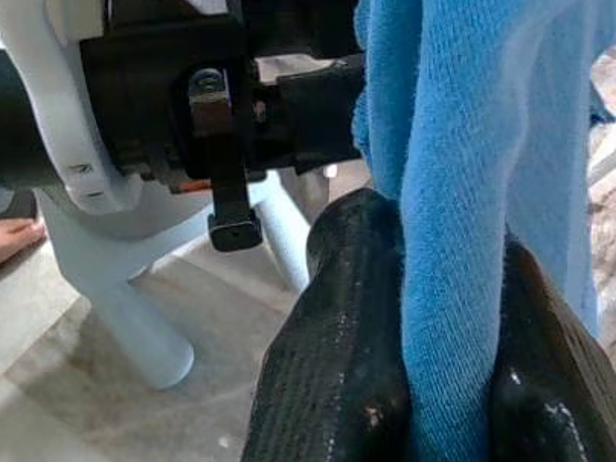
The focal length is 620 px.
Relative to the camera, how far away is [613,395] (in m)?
0.060

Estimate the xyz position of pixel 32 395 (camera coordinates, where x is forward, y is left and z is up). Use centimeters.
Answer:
(105.8, 43.6, -26.1)

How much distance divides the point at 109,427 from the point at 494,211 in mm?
1021

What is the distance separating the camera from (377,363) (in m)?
0.061

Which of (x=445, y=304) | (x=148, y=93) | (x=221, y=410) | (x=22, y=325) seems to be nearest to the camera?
(x=445, y=304)

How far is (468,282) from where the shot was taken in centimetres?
6.0

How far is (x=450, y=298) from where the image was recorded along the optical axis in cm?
6.0

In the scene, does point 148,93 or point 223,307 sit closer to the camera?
point 148,93

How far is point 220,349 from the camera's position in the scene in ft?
3.300

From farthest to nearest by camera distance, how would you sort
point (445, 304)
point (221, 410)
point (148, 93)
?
point (221, 410) → point (148, 93) → point (445, 304)

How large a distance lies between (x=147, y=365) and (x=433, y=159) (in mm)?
934

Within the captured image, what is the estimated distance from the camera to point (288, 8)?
0.167m

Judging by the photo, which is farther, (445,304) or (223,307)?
(223,307)

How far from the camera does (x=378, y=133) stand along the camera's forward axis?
0.080m

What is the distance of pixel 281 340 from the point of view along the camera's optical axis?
6.8 centimetres

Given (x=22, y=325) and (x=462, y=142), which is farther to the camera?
(x=22, y=325)

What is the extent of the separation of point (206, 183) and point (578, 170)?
0.100 meters

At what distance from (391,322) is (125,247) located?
0.784m

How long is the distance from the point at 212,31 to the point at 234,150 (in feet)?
0.101

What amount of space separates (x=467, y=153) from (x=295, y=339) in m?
0.026

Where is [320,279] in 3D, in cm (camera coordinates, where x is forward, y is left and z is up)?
(7.3, -0.2, -0.6)

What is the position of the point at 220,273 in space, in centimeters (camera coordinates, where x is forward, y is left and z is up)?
(108.8, 14.7, -7.2)

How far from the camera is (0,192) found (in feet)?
0.582
